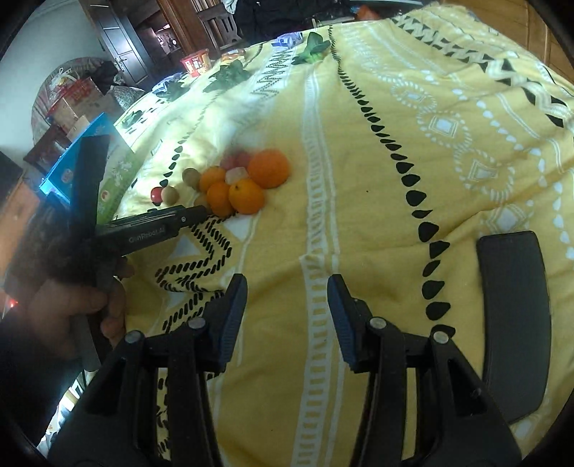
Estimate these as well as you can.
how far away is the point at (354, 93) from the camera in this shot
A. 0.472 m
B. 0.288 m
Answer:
B
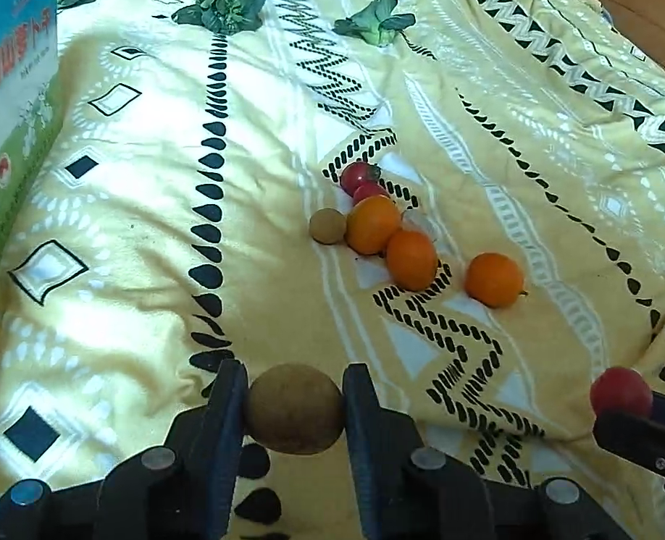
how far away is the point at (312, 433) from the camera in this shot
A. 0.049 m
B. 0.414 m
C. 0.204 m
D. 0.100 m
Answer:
D
